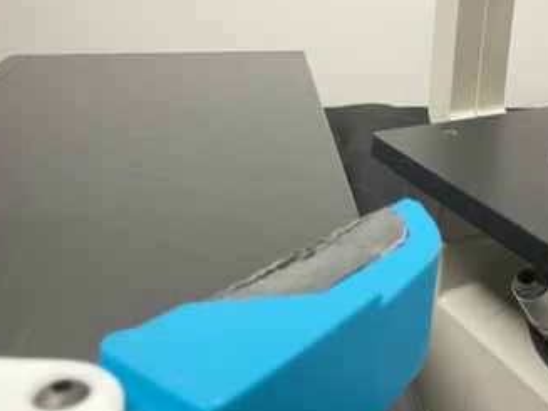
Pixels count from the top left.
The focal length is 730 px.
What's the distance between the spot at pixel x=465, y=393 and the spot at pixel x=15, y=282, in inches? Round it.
Approximately 9in.
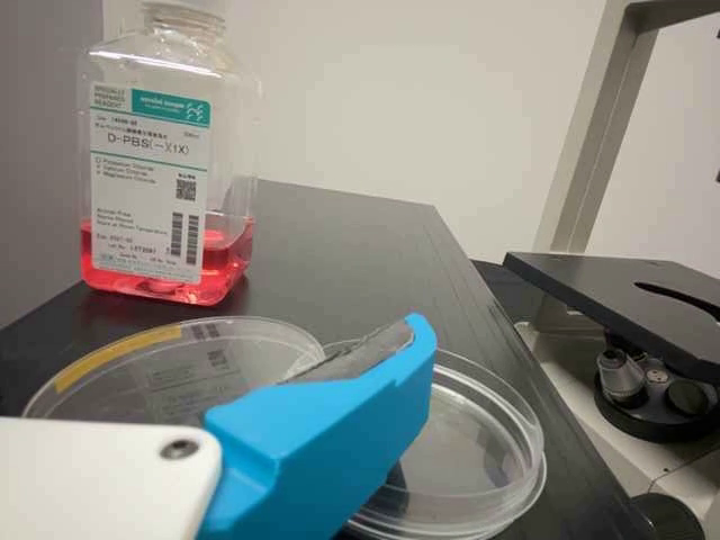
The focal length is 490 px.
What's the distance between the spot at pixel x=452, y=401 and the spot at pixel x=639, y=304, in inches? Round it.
Approximately 7in.
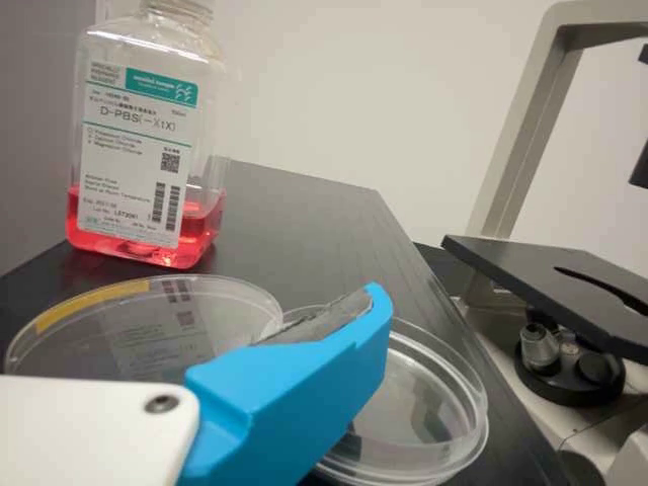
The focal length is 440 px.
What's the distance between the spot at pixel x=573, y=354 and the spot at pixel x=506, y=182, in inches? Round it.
Approximately 7in.
